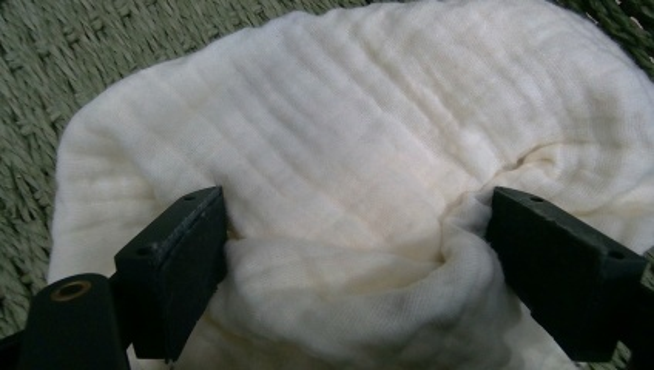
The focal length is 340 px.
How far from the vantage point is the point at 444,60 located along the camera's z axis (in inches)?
4.41

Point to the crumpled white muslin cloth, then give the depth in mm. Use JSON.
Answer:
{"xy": [370, 147], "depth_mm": 103}

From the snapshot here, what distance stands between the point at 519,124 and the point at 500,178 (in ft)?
0.07

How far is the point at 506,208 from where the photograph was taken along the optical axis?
0.09 m

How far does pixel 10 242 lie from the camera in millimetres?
115

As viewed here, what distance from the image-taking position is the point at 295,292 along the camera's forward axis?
0.292 ft

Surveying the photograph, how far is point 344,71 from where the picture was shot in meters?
0.11

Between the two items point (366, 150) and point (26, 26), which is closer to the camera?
point (366, 150)

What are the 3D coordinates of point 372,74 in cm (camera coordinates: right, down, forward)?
(1.5, -3.7, 11.1)

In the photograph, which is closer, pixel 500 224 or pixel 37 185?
pixel 500 224

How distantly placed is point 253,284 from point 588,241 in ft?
0.25

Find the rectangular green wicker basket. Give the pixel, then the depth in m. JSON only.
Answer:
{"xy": [48, 70], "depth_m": 0.125}

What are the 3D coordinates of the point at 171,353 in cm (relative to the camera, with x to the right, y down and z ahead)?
(-3.2, 3.4, 6.7)

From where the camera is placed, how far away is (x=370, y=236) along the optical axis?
0.10 meters

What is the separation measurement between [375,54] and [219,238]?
0.253 ft

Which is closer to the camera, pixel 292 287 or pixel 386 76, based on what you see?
pixel 292 287

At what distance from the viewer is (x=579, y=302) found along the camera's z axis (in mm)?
67

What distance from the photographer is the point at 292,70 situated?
11.0cm

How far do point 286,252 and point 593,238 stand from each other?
7.1 cm
